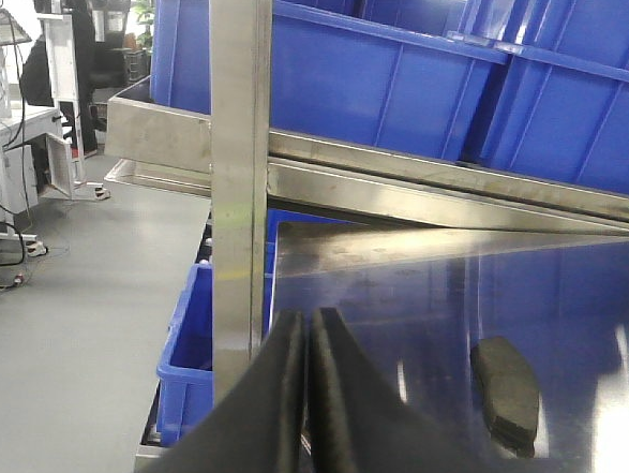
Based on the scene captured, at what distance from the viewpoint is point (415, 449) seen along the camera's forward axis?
69 millimetres

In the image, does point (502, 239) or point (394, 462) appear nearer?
point (394, 462)

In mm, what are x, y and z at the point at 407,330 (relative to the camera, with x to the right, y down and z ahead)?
(76, 77, 437)

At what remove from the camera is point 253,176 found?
60.3 centimetres

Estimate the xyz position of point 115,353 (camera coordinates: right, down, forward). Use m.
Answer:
(-0.638, 0.373, 1.707)

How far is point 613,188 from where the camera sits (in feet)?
2.46

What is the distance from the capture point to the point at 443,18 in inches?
40.42

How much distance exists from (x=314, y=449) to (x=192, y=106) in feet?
2.15

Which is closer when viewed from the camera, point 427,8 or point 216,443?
point 216,443

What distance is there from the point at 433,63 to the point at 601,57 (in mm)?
209

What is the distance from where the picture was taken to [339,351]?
98 millimetres

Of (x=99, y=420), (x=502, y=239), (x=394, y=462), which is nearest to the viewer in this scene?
(x=394, y=462)

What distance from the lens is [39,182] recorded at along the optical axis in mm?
2650

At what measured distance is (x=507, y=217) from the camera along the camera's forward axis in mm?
660

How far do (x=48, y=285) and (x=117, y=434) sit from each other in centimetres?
88.7

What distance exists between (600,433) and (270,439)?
1.146ft

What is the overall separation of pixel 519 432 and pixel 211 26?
0.46m

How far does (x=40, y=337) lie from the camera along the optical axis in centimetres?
177.5

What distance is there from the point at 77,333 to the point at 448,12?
1521 mm

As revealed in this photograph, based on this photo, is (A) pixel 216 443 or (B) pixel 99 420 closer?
(A) pixel 216 443

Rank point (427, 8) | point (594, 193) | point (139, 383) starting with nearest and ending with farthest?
point (594, 193)
point (427, 8)
point (139, 383)

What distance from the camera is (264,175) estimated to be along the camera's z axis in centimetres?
60.6

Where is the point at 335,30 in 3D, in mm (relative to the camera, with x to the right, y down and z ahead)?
(27, -264, 670)
